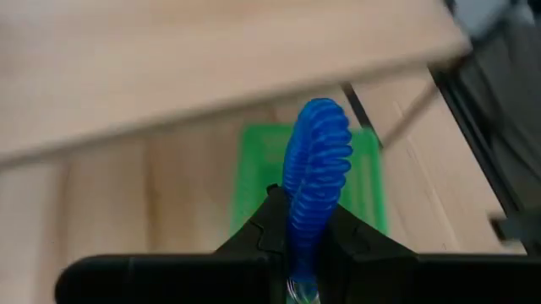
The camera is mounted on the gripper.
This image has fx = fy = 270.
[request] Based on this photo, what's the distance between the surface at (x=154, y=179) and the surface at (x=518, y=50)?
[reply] Roughly 73.5 cm
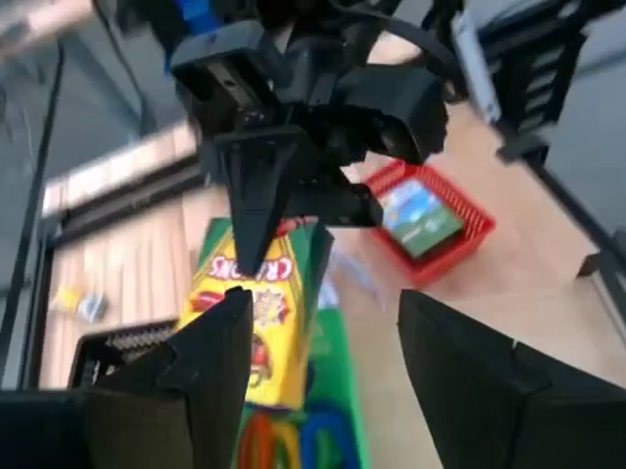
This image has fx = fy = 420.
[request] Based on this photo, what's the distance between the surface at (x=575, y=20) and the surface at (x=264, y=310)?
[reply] Roughly 71.7 cm
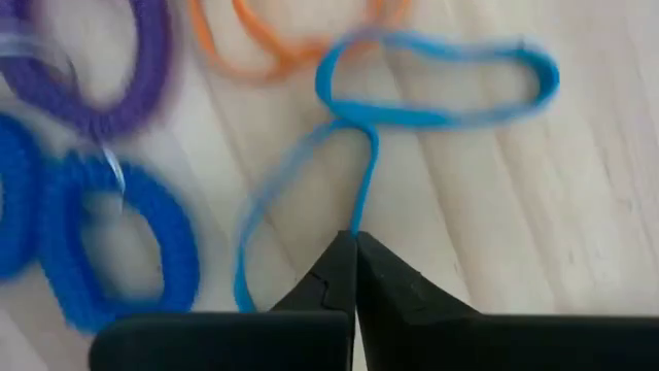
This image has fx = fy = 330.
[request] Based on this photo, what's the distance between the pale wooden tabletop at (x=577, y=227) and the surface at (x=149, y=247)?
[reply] Roughly 14.5 cm
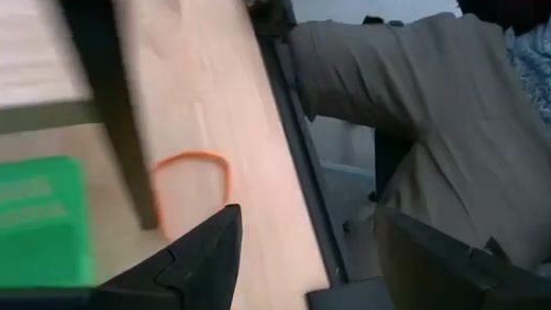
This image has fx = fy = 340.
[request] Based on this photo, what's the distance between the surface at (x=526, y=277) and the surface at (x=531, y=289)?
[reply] Roughly 0.7 cm
